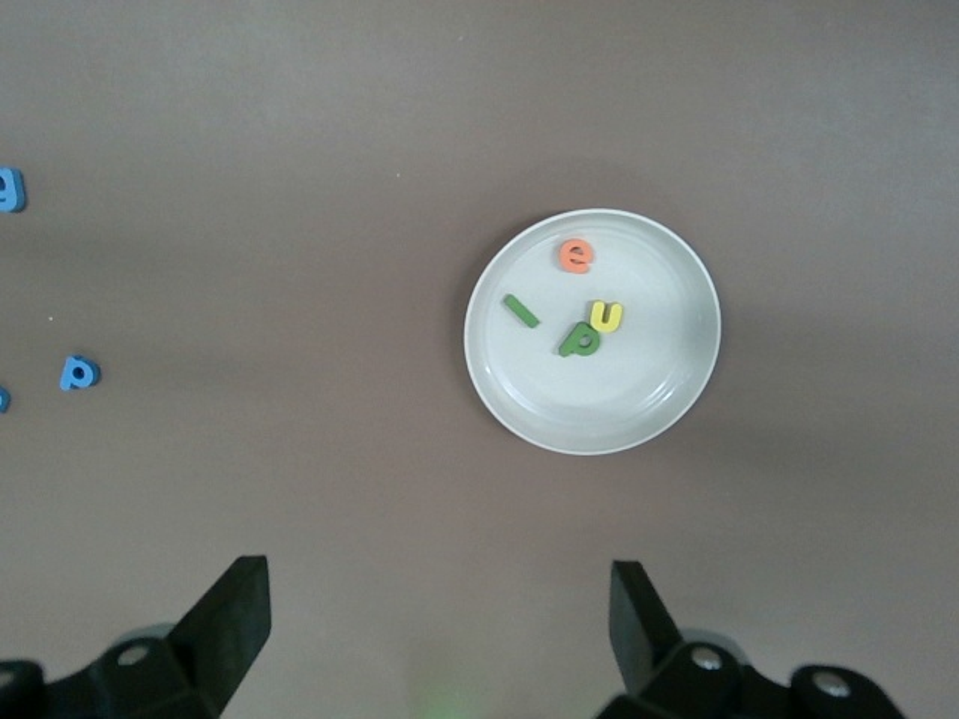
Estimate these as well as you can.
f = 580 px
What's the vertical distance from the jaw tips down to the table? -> About 325 mm.
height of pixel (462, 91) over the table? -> About 0 mm.
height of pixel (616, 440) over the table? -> About 16 mm.
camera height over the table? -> About 461 mm.
